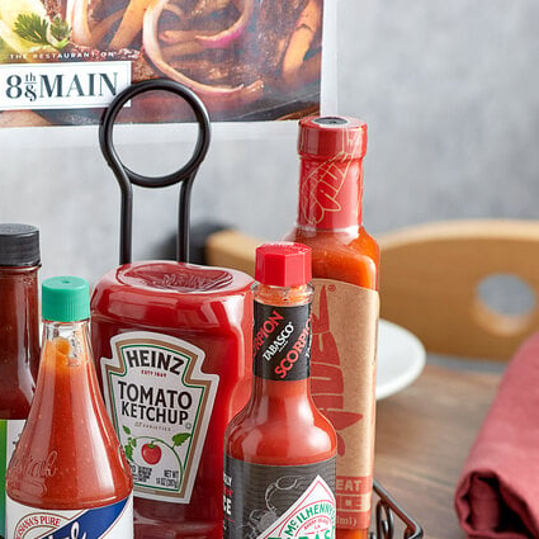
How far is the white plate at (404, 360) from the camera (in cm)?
162.0
